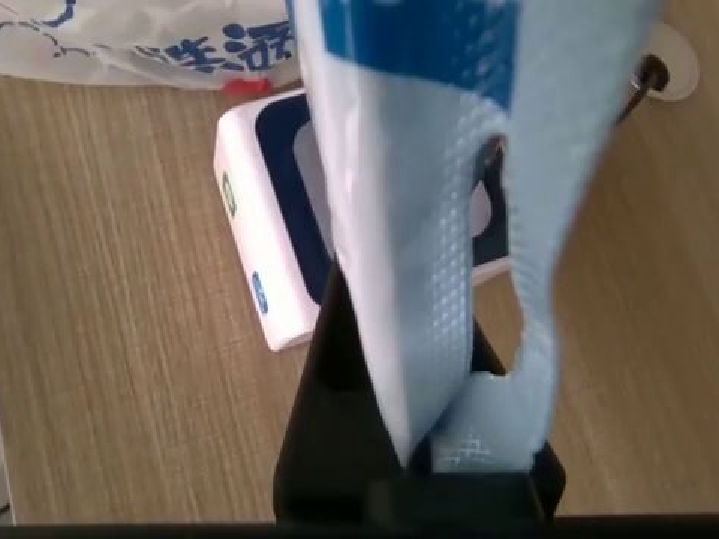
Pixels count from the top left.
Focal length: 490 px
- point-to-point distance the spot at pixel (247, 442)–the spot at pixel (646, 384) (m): 0.195
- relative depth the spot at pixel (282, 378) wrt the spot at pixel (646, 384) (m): -0.042
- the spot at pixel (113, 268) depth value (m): 0.199
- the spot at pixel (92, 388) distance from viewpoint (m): 0.187
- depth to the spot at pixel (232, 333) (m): 0.205
